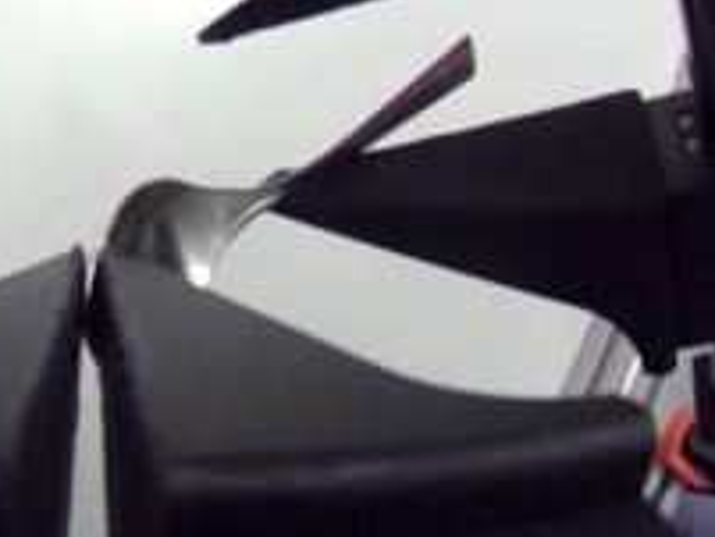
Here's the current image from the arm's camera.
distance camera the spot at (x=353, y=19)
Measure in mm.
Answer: approx. 317 mm
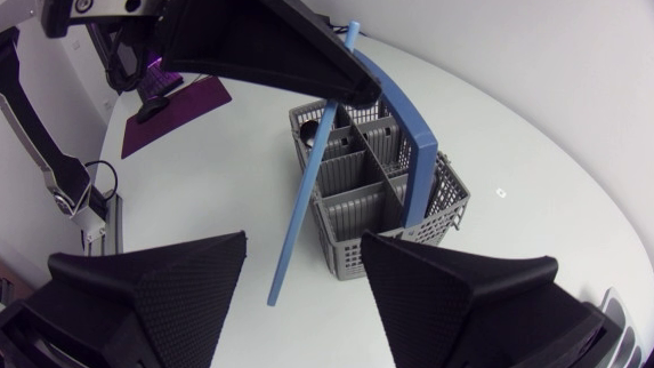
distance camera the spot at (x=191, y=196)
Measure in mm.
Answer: approx. 426 mm
